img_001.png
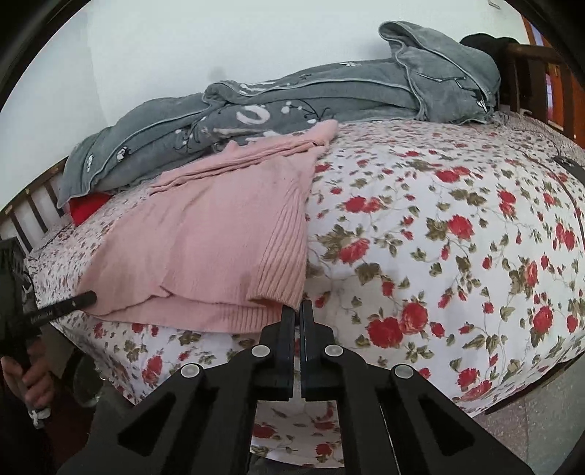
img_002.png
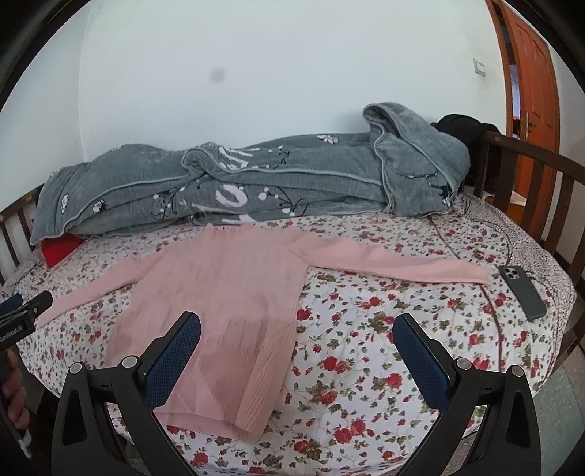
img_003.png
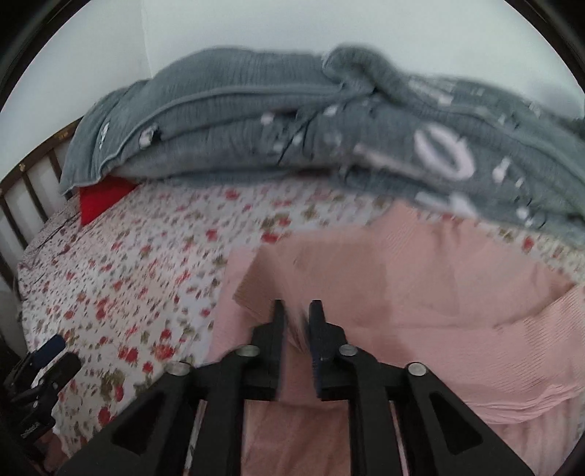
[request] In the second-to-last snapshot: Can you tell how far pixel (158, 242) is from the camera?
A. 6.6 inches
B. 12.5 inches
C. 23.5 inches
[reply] C. 23.5 inches
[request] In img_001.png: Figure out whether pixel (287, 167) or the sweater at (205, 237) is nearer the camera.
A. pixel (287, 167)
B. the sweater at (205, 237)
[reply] B. the sweater at (205, 237)
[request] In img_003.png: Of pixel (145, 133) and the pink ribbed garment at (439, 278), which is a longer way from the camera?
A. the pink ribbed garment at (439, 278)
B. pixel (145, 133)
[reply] B. pixel (145, 133)
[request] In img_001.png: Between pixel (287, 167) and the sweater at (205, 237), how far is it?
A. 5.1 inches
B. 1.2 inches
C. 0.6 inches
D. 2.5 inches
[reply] A. 5.1 inches
